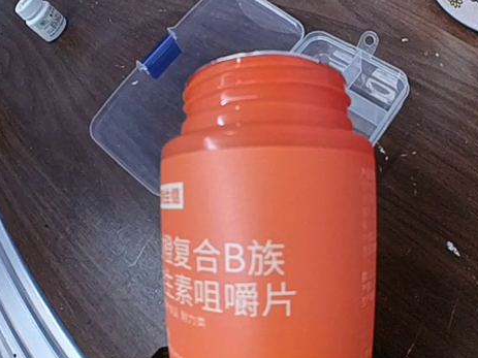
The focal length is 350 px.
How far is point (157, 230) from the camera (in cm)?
19.1
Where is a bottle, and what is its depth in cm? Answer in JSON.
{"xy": [267, 195], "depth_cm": 6.1}
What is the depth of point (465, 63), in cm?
17.7
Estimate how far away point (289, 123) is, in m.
0.07
